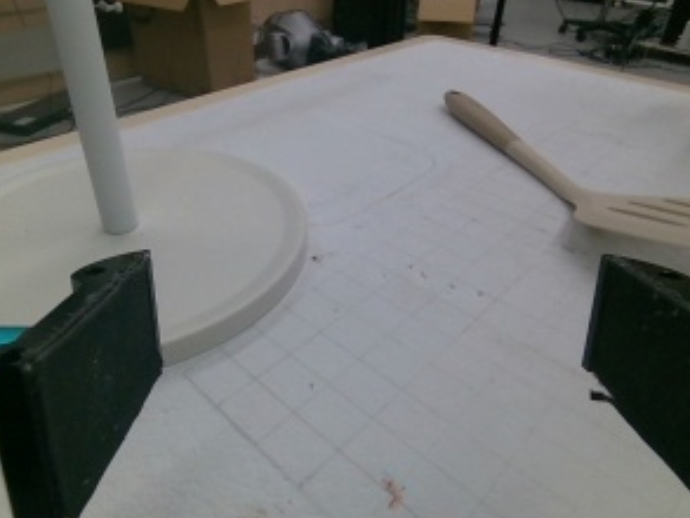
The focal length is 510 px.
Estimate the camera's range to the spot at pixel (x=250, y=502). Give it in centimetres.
I'd estimate 17.0 centimetres.

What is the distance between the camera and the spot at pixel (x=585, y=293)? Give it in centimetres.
I'd say 26.9 centimetres.

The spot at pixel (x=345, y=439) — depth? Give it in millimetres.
Depth: 192 millimetres.

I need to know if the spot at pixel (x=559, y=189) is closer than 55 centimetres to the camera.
yes

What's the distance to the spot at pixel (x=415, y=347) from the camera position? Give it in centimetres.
Estimated at 23.2 centimetres.

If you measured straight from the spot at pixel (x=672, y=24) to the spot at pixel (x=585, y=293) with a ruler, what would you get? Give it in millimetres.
Approximately 3483 millimetres.

